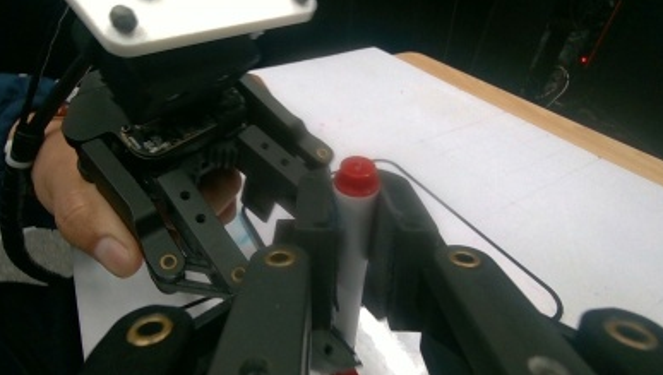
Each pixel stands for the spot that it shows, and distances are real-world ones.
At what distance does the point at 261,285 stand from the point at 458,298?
0.107ft

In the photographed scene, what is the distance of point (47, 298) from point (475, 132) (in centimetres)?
43.6

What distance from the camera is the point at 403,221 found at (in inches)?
3.07

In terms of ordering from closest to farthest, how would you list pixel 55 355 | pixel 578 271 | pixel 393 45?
pixel 55 355, pixel 578 271, pixel 393 45

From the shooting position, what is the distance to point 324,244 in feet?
0.25

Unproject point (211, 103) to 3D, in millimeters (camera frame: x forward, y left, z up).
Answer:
(148, 48, 34)

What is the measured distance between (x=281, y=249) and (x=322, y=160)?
0.323 feet

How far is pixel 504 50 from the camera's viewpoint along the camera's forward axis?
1.50m

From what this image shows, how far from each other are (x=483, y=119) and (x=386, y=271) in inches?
17.07

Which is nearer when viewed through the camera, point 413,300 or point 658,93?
point 413,300

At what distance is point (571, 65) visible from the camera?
1752 mm

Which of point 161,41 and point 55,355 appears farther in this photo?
point 55,355

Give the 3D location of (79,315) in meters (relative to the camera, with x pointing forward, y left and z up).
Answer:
(0.228, 0.159, -0.081)

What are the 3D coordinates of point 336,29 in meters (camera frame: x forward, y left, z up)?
(1.291, -0.017, 0.546)

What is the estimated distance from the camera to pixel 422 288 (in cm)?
7.7

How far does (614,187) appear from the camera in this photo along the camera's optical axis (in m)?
0.36

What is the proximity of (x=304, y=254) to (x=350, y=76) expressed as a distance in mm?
518

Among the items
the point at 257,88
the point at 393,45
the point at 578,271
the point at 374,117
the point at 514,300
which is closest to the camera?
the point at 514,300

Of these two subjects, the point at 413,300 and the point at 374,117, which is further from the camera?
the point at 374,117

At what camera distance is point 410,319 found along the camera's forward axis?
0.08 m

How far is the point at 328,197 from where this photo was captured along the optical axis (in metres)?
0.09

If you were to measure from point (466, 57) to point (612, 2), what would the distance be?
665 mm

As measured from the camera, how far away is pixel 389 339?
22.5cm
